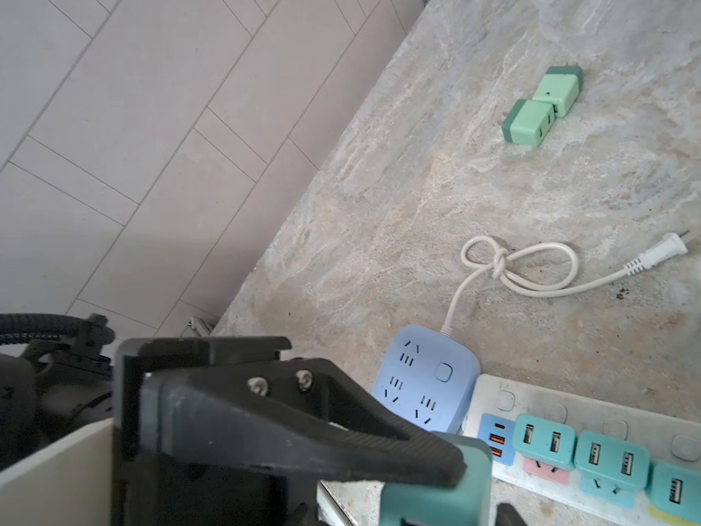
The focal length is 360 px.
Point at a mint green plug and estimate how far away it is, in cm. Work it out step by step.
Location: (560, 85)
Edges: (550, 103), (572, 66)
Apparent size = √((572 - 550)² + (103 - 66)²) = 43 px
True size ≈ 5.4 cm
Distance from the camera = focal length · true size / apparent size = 360 · 5.4 / 43 = 45.2 cm
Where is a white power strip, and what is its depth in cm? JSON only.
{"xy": [606, 418], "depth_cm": 28.1}
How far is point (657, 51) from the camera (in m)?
0.402
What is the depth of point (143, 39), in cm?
47.2
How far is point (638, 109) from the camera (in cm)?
38.9
